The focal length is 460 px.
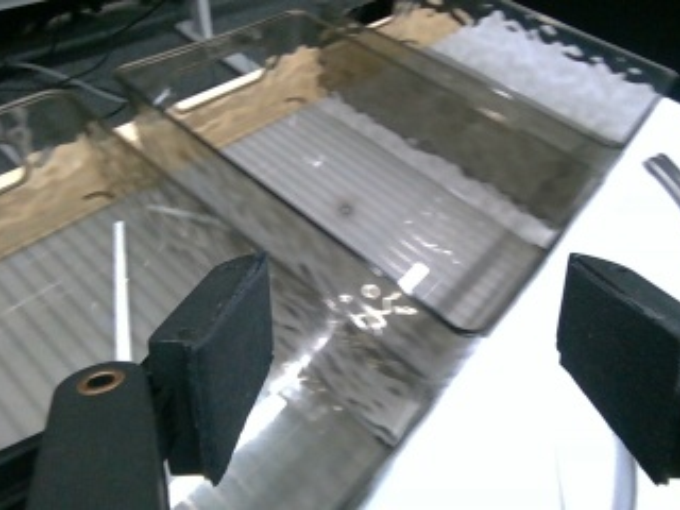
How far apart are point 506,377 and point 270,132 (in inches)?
10.11

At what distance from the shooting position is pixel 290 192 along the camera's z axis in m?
0.337

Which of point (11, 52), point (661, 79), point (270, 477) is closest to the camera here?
point (270, 477)

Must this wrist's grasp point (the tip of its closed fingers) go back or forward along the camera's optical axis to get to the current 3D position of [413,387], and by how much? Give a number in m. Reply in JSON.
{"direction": "forward", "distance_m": 0.066}

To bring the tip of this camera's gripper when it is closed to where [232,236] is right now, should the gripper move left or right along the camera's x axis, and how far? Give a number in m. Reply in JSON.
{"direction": "left", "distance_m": 0.068}

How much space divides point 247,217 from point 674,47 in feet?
2.166

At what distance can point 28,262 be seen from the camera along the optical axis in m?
0.281

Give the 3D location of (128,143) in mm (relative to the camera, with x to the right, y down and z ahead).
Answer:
(-107, -57, 244)

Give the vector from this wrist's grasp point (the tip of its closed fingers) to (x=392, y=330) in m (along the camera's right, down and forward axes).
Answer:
(0.007, 0.029, 0.112)

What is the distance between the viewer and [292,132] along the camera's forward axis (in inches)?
14.97

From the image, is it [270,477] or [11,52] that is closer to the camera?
[270,477]

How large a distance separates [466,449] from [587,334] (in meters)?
0.169

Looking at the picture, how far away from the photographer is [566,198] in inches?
11.09

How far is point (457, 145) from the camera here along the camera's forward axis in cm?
32.2

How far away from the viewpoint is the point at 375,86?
0.349 m

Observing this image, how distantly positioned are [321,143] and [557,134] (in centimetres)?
17.7

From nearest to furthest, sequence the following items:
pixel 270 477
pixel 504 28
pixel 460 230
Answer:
1. pixel 270 477
2. pixel 460 230
3. pixel 504 28

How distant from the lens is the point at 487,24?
0.436 m

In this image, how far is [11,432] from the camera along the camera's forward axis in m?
0.224

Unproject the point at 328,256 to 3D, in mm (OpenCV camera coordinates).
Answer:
(-5, 1, 224)

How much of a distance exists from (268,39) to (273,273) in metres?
0.222

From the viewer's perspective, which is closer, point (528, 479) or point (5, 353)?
point (528, 479)

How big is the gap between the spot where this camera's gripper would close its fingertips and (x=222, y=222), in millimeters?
129

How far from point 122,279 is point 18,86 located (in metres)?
1.531

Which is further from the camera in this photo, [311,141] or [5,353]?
[311,141]

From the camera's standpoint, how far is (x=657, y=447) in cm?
6.9

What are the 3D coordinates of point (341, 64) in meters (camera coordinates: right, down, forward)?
(0.001, -0.151, 0.366)
